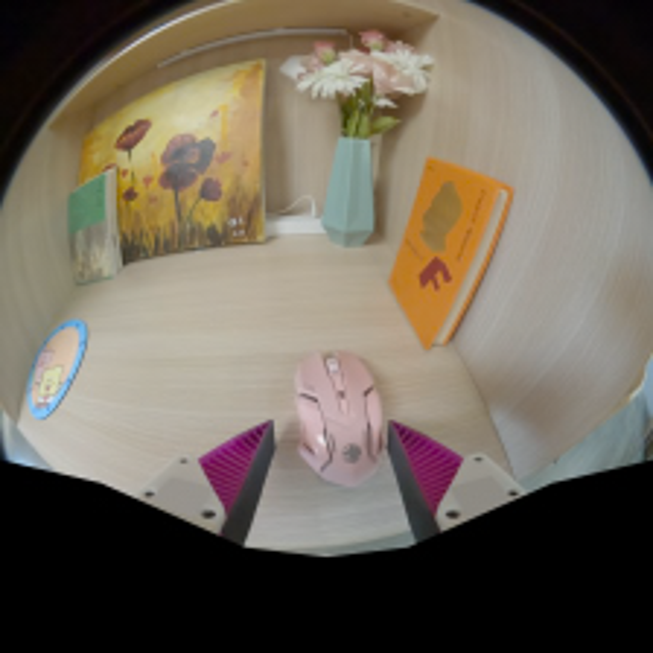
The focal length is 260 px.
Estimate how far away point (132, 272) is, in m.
0.392
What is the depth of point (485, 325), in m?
0.220
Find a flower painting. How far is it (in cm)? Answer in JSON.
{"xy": [188, 158], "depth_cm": 33.4}
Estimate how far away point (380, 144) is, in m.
0.426
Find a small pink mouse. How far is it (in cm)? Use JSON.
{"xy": [339, 403], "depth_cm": 17.7}
